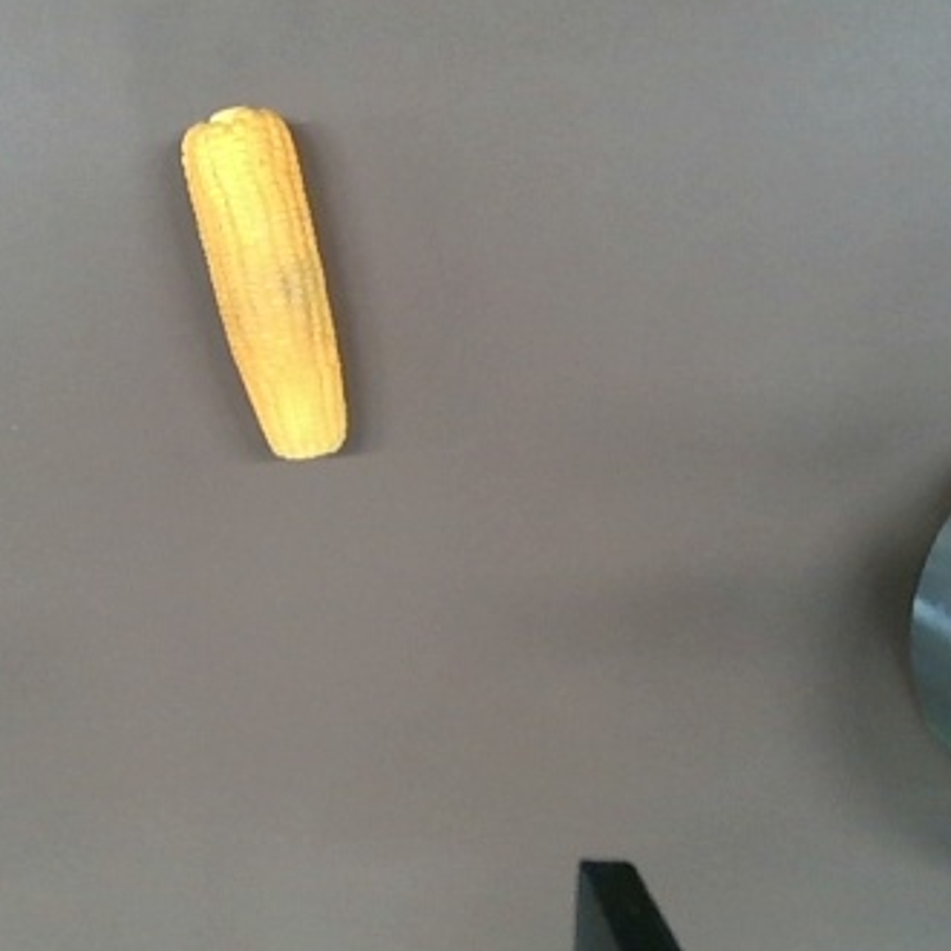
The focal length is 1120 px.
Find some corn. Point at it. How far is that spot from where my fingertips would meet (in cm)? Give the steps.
Where the fingertips would meet: at (259, 885), depth: about 16.4 cm
Corn: at (246, 185), depth: about 47.0 cm
Ahead = object depth - fingertip depth = 47.0 - 16.4 = 30.6 cm
Right of the fingertips: about -2.6 cm
Down from the fingertips: about -18.4 cm
Distance = sqrt(ahead^2 + right^2 + down^2) = sqrt(30.6^2 + (-2.6)^2 + (-18.4)^2) = 35.8 cm
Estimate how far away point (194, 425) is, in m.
0.540
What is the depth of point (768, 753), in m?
0.574
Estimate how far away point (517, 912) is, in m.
0.602
